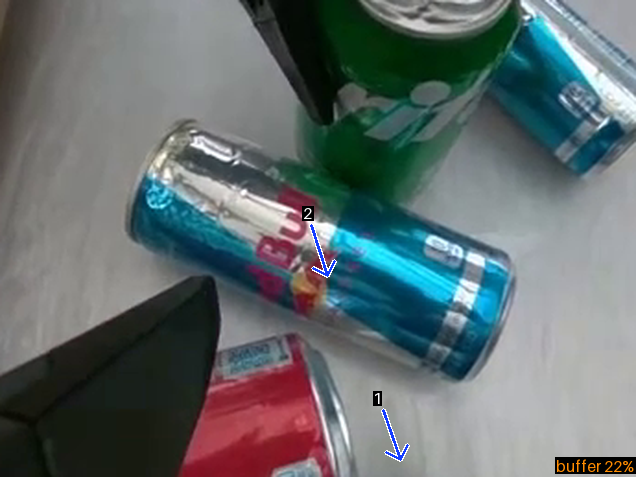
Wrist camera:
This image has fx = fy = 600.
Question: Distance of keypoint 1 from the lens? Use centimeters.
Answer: 23.4

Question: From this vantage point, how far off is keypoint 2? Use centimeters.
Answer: 20.6

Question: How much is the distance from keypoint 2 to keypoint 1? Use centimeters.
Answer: 8.4

